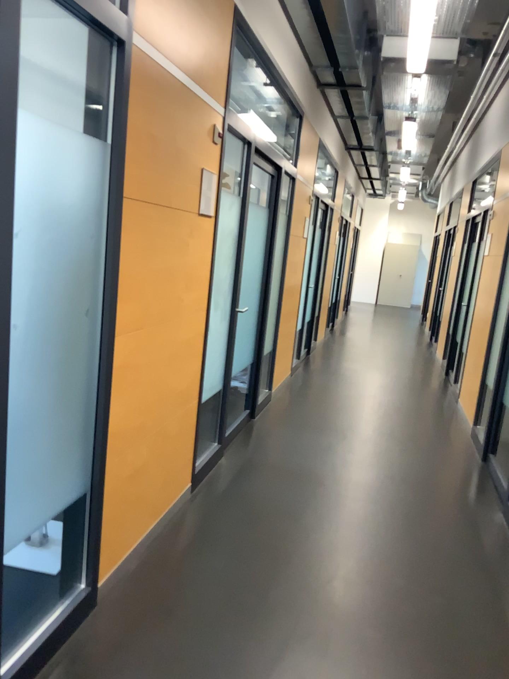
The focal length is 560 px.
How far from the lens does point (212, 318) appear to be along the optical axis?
3324 mm

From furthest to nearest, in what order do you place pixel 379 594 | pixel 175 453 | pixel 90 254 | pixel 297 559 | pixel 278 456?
pixel 278 456 > pixel 175 453 > pixel 297 559 > pixel 379 594 > pixel 90 254

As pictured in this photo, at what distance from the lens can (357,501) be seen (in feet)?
11.0

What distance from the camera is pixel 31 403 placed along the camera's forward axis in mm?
1626

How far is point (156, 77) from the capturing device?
2.09 metres

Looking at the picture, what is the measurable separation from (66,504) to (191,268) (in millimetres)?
1272

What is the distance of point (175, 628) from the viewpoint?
2115mm

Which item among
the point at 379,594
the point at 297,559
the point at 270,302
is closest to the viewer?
the point at 379,594

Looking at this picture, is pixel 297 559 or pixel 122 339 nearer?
pixel 122 339

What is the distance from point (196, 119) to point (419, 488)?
2.62m

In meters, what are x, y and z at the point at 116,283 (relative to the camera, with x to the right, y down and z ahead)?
(-0.50, -0.19, 2.01)

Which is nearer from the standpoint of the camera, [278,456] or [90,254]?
[90,254]

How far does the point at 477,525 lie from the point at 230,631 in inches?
69.1

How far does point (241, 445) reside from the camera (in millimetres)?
4047

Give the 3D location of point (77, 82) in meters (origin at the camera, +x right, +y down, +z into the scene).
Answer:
(-0.57, -0.82, 1.80)

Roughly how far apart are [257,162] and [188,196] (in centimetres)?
159

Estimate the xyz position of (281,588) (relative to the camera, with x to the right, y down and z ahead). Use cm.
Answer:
(11, 109, 242)

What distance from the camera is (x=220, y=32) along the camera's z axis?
2.71 m

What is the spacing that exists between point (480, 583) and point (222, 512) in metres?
1.32

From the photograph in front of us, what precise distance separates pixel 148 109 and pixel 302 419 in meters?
3.19

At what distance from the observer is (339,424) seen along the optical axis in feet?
15.5

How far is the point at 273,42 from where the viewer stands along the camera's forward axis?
3531 mm
